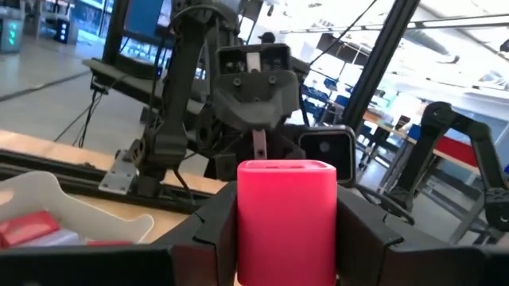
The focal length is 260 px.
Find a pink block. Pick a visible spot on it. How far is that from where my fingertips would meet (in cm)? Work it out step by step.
Where the fingertips would meet: at (280, 190), depth ≈ 11.0 cm
Pink block: at (287, 189), depth ≈ 8.0 cm
Forward = object depth - fingertip depth = 8.0 - 11.0 = -3.0 cm
Right of the fingertips ≈ -0.1 cm
Down from the fingertips ≈ -0.6 cm
Distance = sqrt(forward^2 + right^2 + down^2) = sqrt((-3.0)^2 + (-0.1)^2 + (-0.6)^2) = 3.1 cm
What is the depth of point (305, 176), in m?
0.079
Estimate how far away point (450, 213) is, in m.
3.088
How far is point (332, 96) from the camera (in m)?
4.783
